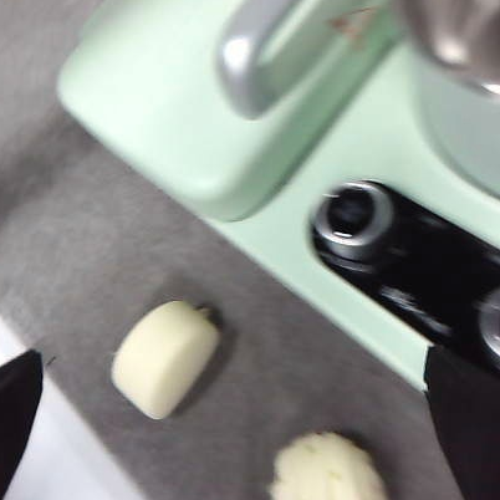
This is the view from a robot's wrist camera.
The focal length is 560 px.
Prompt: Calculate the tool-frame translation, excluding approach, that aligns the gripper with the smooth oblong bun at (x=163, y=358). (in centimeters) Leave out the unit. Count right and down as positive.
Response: [-3.8, 10.3]

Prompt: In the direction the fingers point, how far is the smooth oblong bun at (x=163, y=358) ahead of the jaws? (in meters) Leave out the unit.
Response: 0.156

